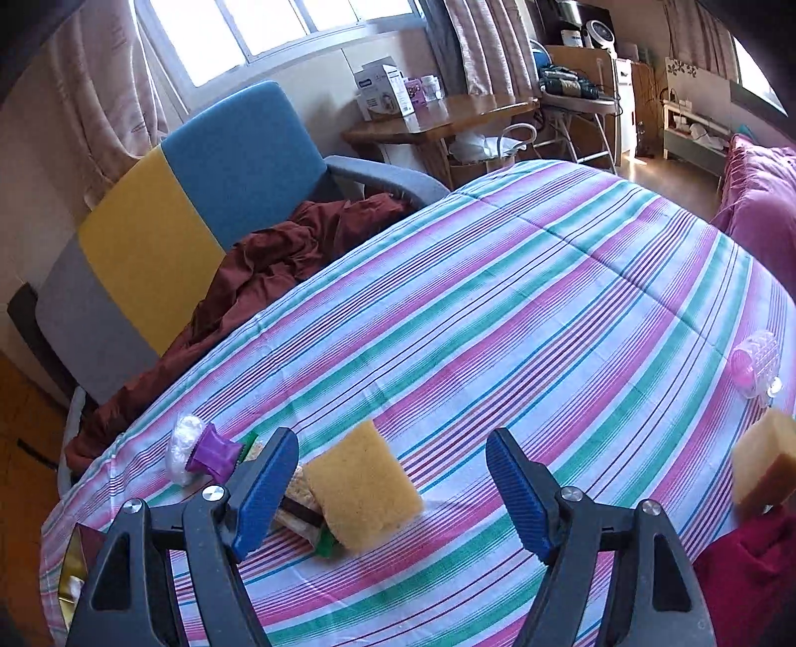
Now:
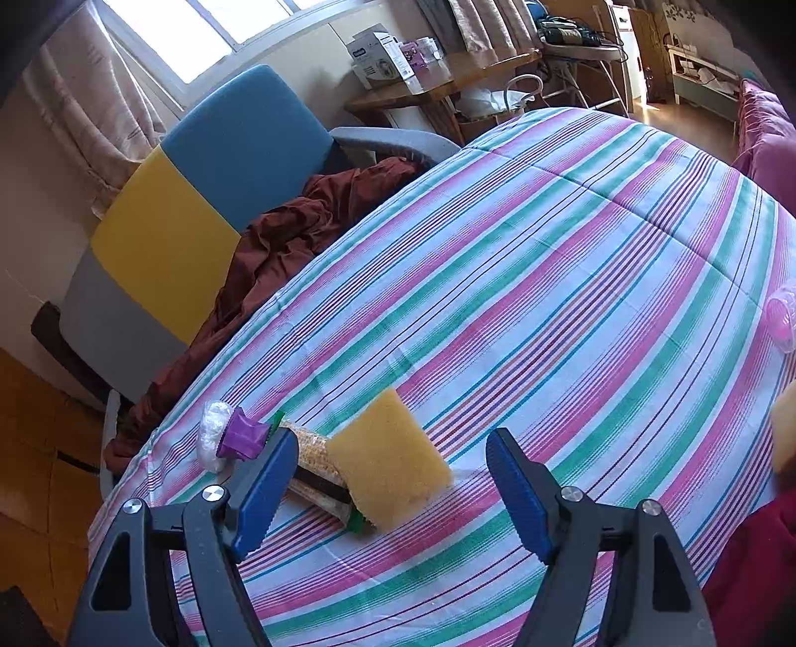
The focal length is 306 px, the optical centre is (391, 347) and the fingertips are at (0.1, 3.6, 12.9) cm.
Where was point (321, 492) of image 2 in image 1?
[292, 515]
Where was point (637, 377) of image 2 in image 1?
[601, 421]
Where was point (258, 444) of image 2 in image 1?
[229, 463]
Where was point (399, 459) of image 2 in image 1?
[374, 486]
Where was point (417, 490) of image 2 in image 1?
[391, 518]
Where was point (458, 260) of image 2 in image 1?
[439, 303]
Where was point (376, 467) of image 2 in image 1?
[351, 493]
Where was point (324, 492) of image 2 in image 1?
[295, 514]
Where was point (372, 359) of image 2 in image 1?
[349, 390]
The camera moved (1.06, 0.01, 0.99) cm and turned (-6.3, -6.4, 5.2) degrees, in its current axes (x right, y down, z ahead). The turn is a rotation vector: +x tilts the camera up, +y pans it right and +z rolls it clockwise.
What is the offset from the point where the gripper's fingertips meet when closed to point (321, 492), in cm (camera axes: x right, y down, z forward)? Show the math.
Match in image 1: (292, 515)
Lens distortion: too large to triangulate
Depth: about 19.1 cm
Right of the camera: about -4.8 cm
Down from the camera: about 10.1 cm
From the fingertips = (right, down, depth) - fingertips = (-4.8, 10.1, 19.1) - (0.1, 3.6, 12.9) = (-4.9, 6.5, 6.2) cm
If I closed now, would that point be between the fingertips? no
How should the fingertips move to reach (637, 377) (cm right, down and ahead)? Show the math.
Match in image 1: (601, 421)
Lens distortion: too large to triangulate
Depth: about 14.6 cm
Right of the camera: about 15.5 cm
Down from the camera: about 1.9 cm
From the fingertips = (right, down, depth) - fingertips = (15.5, 1.9, 14.6) - (0.1, 3.6, 12.9) = (15.4, -1.7, 1.7) cm
If I closed now, would that point be between the fingertips? no
